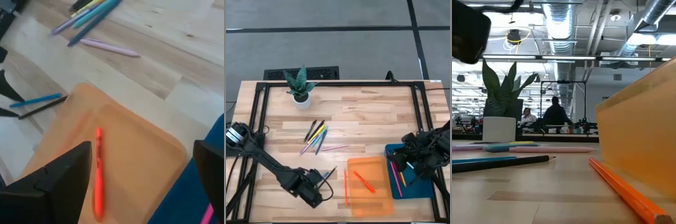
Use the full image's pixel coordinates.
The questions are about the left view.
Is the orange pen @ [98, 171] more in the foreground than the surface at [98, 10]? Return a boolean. True
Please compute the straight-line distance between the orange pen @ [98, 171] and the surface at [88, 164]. 22.0 centimetres.
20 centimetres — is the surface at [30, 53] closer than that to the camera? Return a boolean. False
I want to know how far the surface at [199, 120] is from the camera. 25.8 centimetres.
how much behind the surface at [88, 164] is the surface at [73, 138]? 26.4 centimetres.
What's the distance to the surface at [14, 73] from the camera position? 52.4 centimetres.
